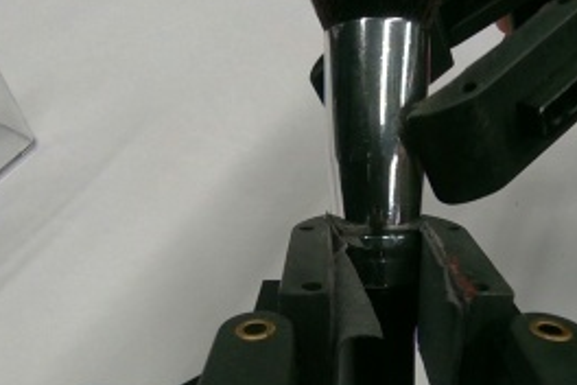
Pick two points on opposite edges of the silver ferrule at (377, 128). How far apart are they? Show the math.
Real size ≈ 3.6 cm
Endpoints: (377, 18), (377, 230)
Size in the image = 230 - 18 = 212 px
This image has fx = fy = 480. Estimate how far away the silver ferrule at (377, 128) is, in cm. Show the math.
Depth = focal length × real size / size in the image = 480 × 3.6 / 212 = 8.2 cm
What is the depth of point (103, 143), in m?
0.252
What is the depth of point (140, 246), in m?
0.218
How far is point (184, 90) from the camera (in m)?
0.282
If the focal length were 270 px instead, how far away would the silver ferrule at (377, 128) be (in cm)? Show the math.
Depth = focal length × real size / size in the image = 270 × 3.6 / 212 = 4.6 cm
